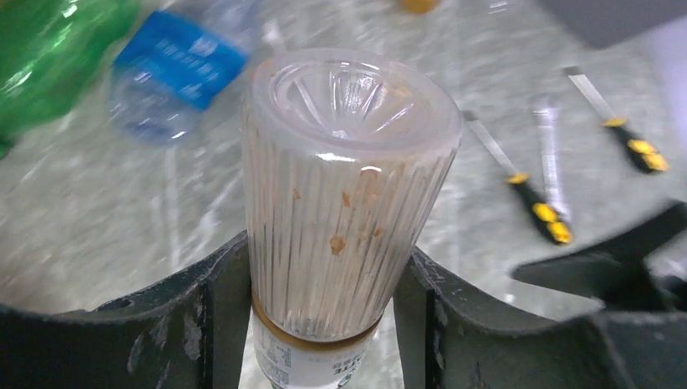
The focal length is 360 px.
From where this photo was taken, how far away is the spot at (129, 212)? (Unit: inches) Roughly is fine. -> 11 in
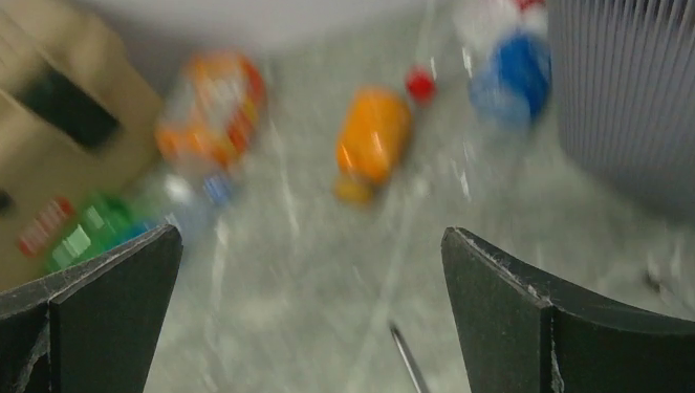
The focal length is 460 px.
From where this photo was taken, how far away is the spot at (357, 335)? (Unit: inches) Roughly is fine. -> 17 in
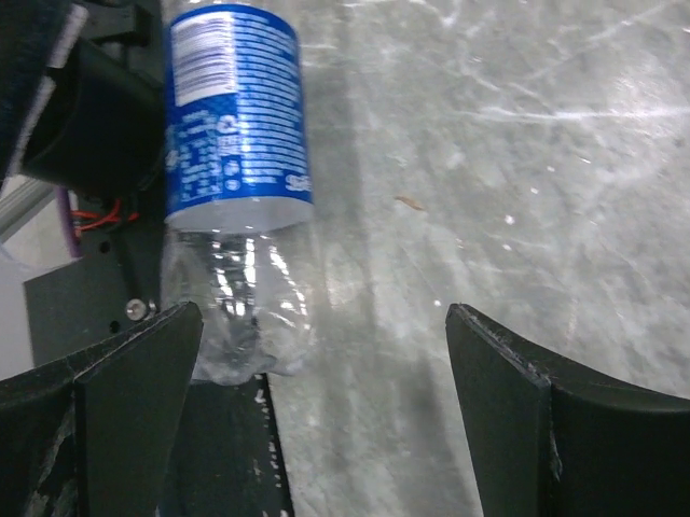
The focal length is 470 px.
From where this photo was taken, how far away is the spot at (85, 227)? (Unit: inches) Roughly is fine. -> 9 in
